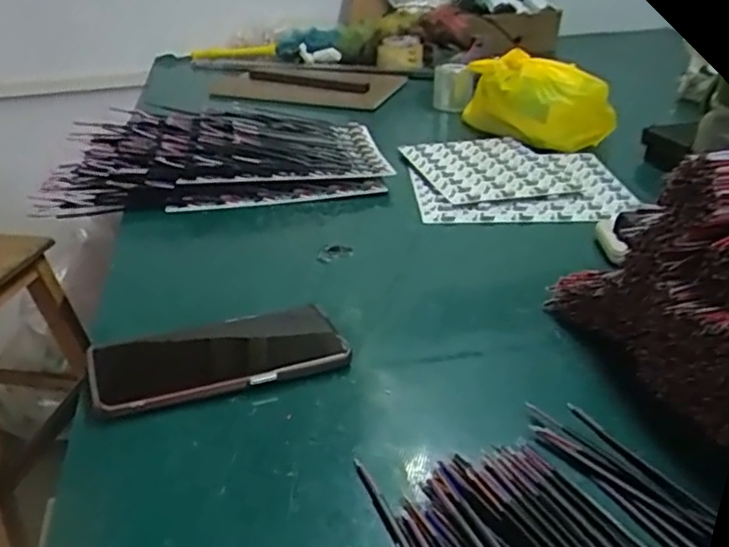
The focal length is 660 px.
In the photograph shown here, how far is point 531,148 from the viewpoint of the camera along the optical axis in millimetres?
810

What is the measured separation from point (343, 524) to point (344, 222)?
1.346ft

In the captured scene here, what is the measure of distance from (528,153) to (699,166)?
1.428 ft

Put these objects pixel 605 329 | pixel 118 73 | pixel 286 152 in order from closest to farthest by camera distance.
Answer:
pixel 605 329
pixel 286 152
pixel 118 73

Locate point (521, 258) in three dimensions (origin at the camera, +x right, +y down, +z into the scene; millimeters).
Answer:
(157, -15, 656)

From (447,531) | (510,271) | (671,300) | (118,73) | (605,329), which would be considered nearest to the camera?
(447,531)

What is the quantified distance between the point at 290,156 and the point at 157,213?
16.3 centimetres

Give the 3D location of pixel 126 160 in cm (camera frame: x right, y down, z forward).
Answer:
(-27.2, -12.9, 75.0)

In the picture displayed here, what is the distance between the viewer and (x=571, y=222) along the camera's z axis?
0.652 m

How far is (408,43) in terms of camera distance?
1.260 meters

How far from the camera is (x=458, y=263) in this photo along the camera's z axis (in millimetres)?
677

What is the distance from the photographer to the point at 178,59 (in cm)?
138.7

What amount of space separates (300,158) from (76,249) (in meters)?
0.823

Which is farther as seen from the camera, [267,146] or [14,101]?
[14,101]

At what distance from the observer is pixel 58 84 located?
56.40 inches

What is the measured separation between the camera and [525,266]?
0.654 m

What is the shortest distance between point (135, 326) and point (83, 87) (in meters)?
0.780

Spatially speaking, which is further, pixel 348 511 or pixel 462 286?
pixel 462 286

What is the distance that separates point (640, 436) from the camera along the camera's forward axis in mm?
425

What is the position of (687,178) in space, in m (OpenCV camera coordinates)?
(0.183, -0.054, 0.372)

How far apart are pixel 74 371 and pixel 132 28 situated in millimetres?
727

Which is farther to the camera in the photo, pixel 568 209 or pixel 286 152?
pixel 286 152

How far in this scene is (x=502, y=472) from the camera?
1.126 ft
